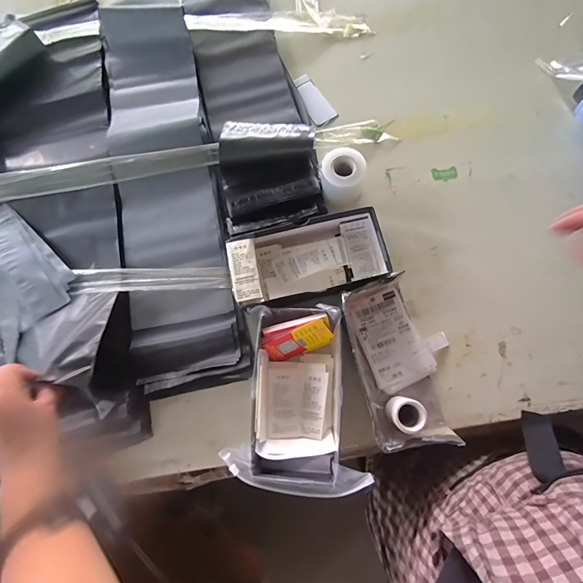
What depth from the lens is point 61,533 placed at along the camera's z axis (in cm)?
29.9

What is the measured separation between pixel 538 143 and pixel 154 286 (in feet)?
2.364

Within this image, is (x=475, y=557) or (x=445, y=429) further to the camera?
(x=445, y=429)

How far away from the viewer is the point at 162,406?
501 millimetres

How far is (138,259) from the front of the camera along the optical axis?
535mm

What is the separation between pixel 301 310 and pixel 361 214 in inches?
6.96

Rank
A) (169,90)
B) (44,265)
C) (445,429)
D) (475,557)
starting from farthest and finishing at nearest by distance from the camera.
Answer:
(169,90) → (44,265) → (445,429) → (475,557)

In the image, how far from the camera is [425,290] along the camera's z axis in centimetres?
52.5

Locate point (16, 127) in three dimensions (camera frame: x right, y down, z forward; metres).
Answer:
(-0.490, -0.292, 0.600)

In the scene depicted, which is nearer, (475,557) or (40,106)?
(475,557)

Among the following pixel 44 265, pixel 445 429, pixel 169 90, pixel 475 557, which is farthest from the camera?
pixel 169 90

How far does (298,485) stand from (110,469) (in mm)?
264

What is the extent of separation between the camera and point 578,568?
0.687 ft

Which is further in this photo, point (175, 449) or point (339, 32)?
point (339, 32)

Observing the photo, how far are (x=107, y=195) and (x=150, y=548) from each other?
0.883 metres

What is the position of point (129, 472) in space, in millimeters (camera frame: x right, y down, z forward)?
(-227, 254, 471)

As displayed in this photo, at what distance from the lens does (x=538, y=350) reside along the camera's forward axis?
0.489 m

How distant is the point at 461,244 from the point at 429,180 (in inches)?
4.76

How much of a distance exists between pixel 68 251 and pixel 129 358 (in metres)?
0.208

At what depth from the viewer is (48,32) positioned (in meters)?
0.647

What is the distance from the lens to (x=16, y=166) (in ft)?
1.921

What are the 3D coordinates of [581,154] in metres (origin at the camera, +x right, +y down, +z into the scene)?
(0.486, -0.230, 0.565)

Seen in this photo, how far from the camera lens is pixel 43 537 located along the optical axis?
0.291 meters
